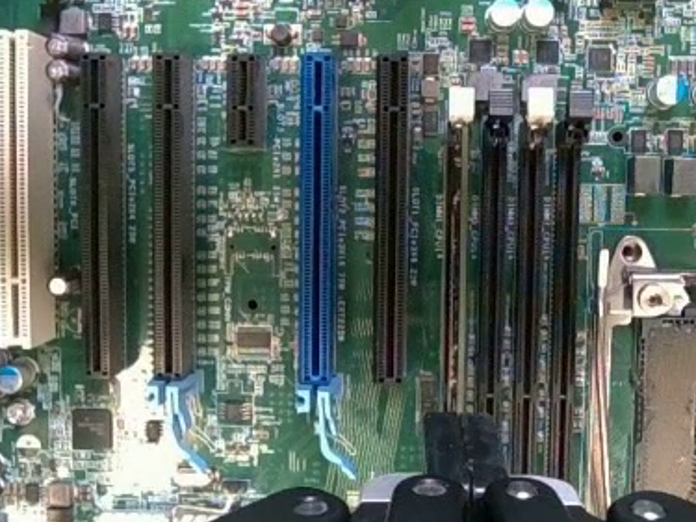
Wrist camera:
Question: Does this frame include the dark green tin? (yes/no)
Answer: No.

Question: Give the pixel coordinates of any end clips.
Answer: (461, 106)

